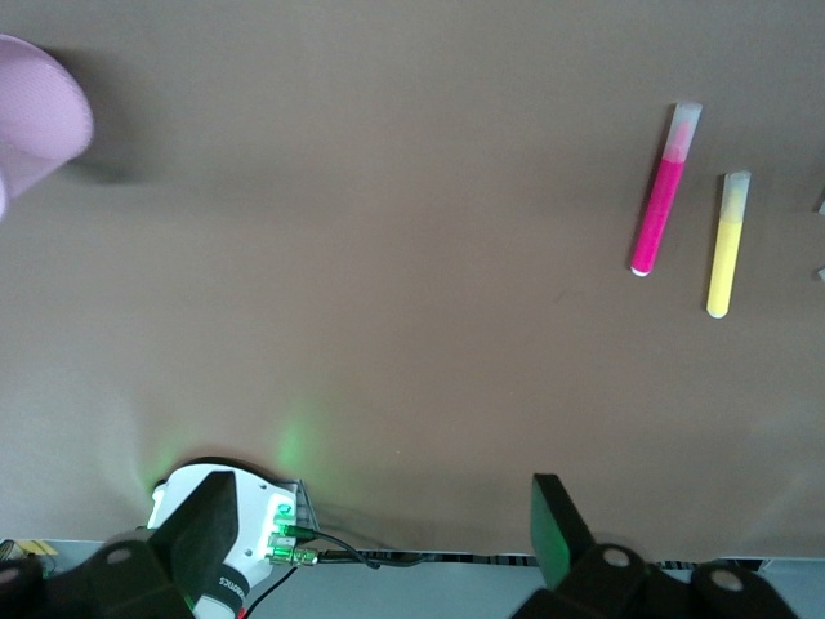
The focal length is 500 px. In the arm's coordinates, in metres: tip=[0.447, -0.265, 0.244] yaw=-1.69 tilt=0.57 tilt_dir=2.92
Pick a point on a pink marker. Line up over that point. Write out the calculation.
Pink marker: at (686, 115)
Spot straight below the gripper: (421, 188)
Offset right in the picture ≈ 0.172 m
Offset up in the picture ≈ 0.054 m
Picture right, in the arm's axes = (cos(yaw), sin(yaw)) = (cos(-1.69), sin(-1.69)) = (-0.119, -0.993)
Picture up, in the arm's axes = (-sin(yaw), cos(yaw)) = (0.993, -0.119)
Move = offset right · picture right + offset up · picture up = 0.172 · (-0.119, -0.993) + 0.054 · (0.993, -0.119) = (0.033, -0.177) m
Target = tip + move = (0.447, -0.265) + (0.033, -0.177) = (0.480, -0.442) m
Length of the move = √(0.033² + (-0.177)²) = 0.180 m
Lined up already (within 0.02 m)? 0.180 ≥ 0.02, so no
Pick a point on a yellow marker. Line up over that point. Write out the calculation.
Yellow marker: at (735, 194)
Spot straight below the gripper: (421, 188)
Offset right in the picture ≈ 0.224 m
Offset up in the picture ≈ 0.000 m
Picture right, in the arm's axes = (cos(yaw), sin(yaw)) = (cos(-1.69), sin(-1.69)) = (-0.119, -0.993)
Picture up, in the arm's axes = (-sin(yaw), cos(yaw)) = (0.993, -0.119)
Move = offset right · picture right + offset up · picture up = 0.224 · (-0.119, -0.993) + 0.000 · (0.993, -0.119) = (-0.027, -0.222) m
Target = tip + move = (0.447, -0.265) + (-0.027, -0.222) = (0.420, -0.487) m
Length of the move = √((-0.027)² + (-0.222)²) = 0.224 m
Lined up already (within 0.02 m)? 0.224 ≥ 0.02, so no
